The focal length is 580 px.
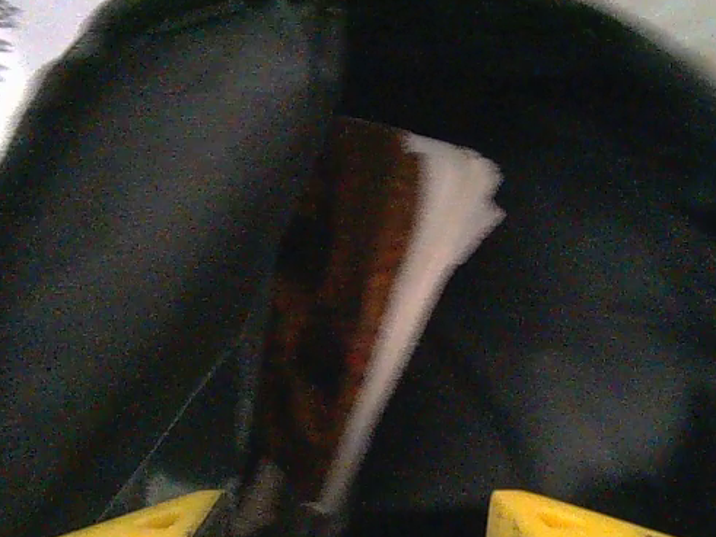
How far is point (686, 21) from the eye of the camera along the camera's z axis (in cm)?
22.4

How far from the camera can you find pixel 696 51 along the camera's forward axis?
220mm

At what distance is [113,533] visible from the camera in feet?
0.241

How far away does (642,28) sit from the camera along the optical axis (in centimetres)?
23.7
